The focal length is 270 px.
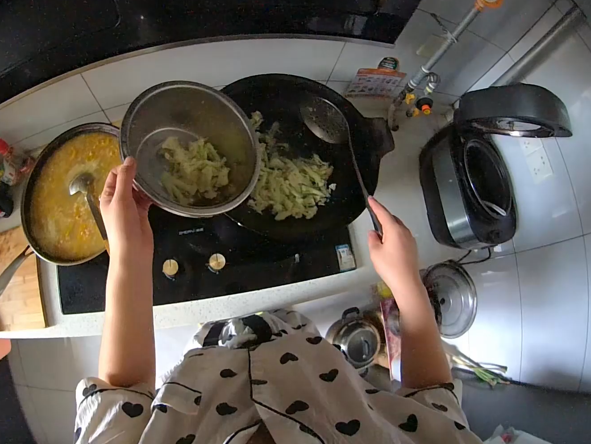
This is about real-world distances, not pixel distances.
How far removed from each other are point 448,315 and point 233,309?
90.8cm

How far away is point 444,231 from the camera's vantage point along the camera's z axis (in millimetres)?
681

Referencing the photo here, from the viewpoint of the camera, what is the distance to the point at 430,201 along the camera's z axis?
72.3cm

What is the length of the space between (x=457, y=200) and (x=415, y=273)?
36.8 centimetres

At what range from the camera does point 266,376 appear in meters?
0.300

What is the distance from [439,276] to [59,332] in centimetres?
135.5

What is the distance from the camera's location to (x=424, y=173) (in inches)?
29.43

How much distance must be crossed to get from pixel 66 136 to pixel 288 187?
52.3 cm

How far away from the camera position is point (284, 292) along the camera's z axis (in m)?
0.618

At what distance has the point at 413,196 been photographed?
796 mm

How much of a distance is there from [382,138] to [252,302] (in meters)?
0.453

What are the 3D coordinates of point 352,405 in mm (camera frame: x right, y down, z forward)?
(65, 179, 224)

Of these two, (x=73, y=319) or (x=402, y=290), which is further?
(x=73, y=319)

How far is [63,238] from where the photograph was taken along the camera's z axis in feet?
1.286

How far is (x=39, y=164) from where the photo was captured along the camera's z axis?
396 mm

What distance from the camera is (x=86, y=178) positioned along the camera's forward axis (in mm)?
436

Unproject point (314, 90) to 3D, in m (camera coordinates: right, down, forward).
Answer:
(0.051, -0.294, 0.566)

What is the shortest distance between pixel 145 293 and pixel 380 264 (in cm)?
30.4

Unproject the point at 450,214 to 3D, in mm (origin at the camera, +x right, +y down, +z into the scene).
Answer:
(405, -23, 628)
